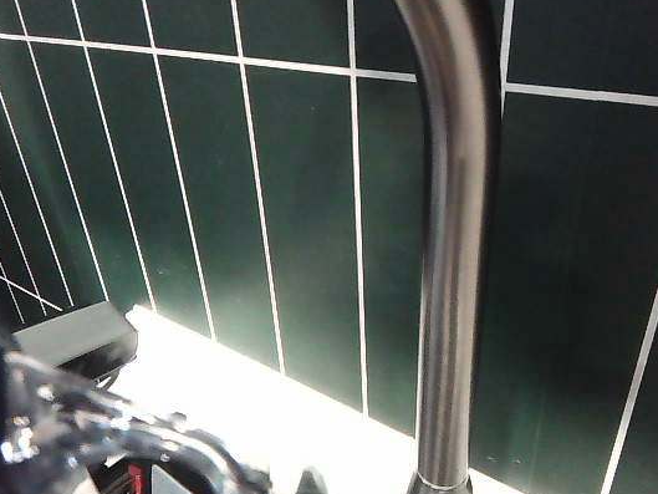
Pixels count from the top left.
(1) Give me the depth of the faucet pipe at (449, 238).
Solution: 7.4 inches
(2) The spot at (159, 144): how much farther than the spot at (550, 283)?
Solution: 5.5 inches
(3) Given the spot at (402, 470) and the spot at (587, 207), return the one closer to the camera.
Solution: the spot at (587, 207)
